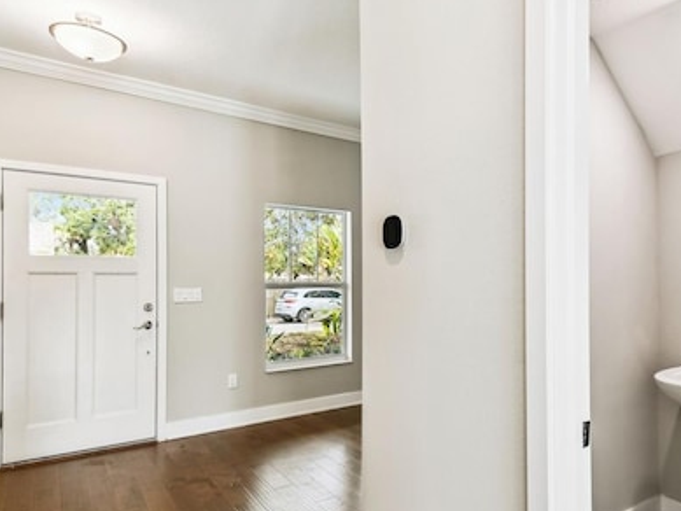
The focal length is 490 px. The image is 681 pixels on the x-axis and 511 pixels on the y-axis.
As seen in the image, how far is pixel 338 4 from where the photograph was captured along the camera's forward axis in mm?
2921

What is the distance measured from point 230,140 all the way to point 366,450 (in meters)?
3.51

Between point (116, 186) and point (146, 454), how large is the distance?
6.55 feet

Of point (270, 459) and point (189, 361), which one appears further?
point (189, 361)

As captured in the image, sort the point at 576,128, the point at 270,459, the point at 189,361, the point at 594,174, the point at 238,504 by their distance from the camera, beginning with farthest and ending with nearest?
1. the point at 189,361
2. the point at 270,459
3. the point at 238,504
4. the point at 594,174
5. the point at 576,128

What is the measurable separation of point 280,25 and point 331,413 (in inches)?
130

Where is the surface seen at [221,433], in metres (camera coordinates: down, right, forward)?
(1.49, -0.95, 4.26)

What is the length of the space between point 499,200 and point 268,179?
3.77 m

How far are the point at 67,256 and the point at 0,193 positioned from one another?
55cm

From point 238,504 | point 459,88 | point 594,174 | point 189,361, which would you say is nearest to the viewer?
point 459,88

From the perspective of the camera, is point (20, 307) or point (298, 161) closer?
point (20, 307)

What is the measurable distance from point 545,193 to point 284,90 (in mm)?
3506

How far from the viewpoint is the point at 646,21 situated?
201 centimetres

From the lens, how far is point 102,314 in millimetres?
3981

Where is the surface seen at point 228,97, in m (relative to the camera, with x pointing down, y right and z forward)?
(-1.31, -0.88, 4.41)

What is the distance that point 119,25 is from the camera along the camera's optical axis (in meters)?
3.33

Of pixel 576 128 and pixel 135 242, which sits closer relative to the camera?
pixel 576 128

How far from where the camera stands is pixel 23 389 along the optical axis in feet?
12.3

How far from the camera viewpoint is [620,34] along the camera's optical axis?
2128 millimetres

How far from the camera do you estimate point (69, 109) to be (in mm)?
4012

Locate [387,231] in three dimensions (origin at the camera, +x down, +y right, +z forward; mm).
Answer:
(-69, 153, 1482)

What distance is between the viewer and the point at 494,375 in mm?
1097

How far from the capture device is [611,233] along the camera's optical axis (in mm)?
2165
